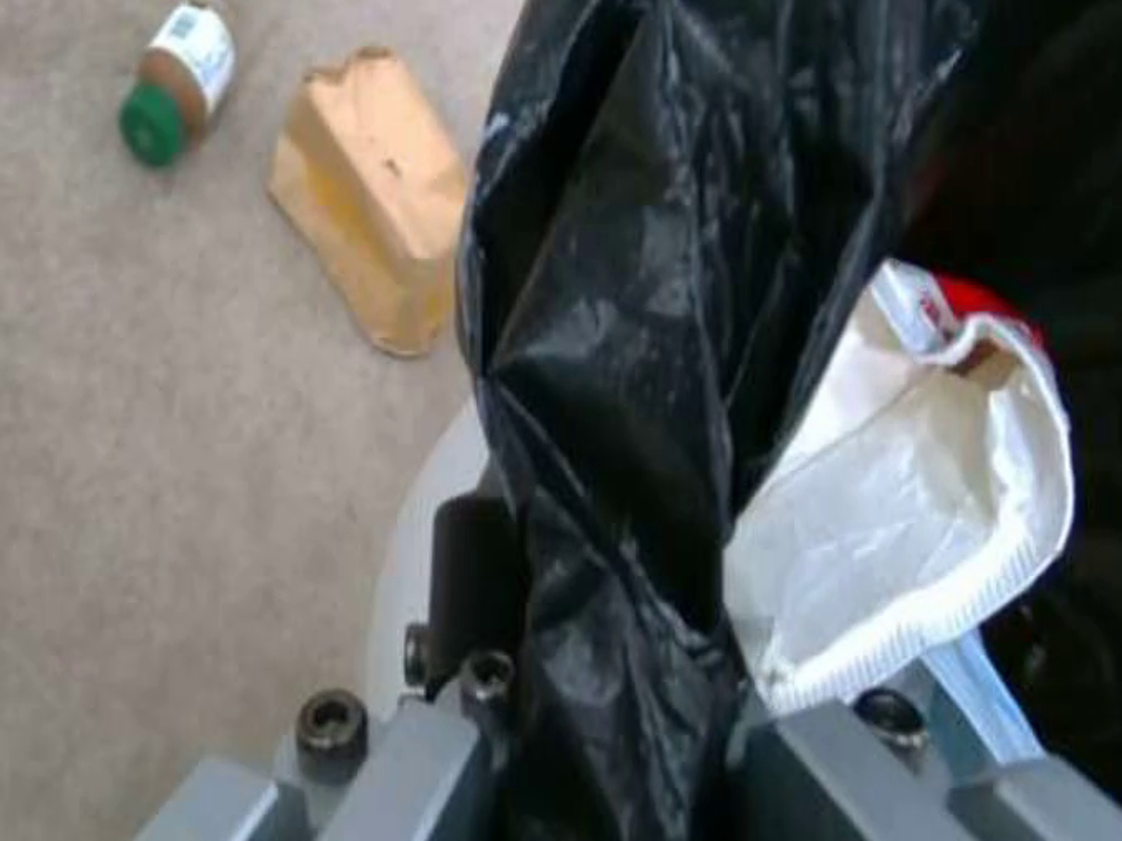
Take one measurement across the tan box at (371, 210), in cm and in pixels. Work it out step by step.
Actual span ≈ 12.0 cm
Edge pixels: (313, 249), (459, 152)
Span in the image = √((459 − 313)² + (249 − 152)²) = 175 px
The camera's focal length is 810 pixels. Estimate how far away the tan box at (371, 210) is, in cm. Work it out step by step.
Distance from the camera = focal length × actual span ÷ span in the image = 810 × 12.0 ÷ 175 = 55.5 cm
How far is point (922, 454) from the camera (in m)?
0.171
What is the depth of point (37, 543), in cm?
45.3
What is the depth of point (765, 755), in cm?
8.9
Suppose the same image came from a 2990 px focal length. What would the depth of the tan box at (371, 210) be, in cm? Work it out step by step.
Distance from the camera = focal length × actual span ÷ span in the image = 2990 × 12.0 ÷ 175 = 205.0 cm
